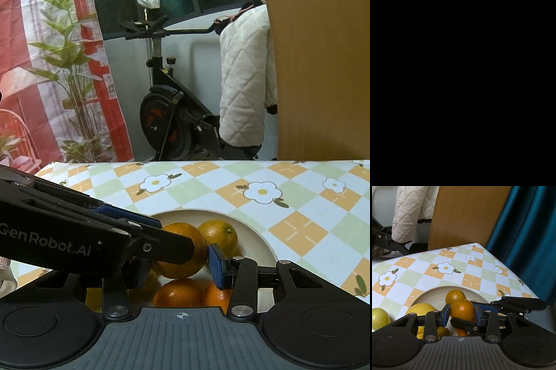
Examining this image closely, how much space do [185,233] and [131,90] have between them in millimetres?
1485

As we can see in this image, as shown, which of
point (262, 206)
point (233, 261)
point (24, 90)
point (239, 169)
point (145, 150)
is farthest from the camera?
point (145, 150)

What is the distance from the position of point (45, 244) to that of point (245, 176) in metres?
0.314

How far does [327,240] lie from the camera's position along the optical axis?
193 millimetres

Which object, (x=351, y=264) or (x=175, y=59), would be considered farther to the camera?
(x=175, y=59)

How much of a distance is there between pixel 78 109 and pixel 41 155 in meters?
0.286

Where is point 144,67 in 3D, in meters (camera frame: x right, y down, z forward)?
(-0.291, -0.874, 1.379)

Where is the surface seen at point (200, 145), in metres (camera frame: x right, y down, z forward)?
(0.088, -0.230, 1.223)

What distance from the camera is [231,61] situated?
1.902 ft

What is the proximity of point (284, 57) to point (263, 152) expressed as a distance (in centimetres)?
75.8

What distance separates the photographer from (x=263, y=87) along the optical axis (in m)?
0.571

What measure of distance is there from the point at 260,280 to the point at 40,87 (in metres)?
1.059

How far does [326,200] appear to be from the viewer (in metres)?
0.247

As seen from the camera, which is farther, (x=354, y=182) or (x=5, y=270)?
(x=354, y=182)

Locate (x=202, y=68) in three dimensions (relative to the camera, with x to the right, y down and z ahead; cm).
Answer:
(11.5, -73.4, 119.3)

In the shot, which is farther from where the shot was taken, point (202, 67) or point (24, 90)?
point (202, 67)

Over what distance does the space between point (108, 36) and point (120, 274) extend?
157.4cm

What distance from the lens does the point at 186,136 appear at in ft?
3.873

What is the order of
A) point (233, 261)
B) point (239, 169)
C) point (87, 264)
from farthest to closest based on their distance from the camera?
1. point (239, 169)
2. point (233, 261)
3. point (87, 264)

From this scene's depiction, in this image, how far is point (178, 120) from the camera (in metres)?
1.144

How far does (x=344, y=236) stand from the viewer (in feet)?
0.624

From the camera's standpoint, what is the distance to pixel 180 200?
309 mm

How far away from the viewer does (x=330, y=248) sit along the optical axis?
18.3cm
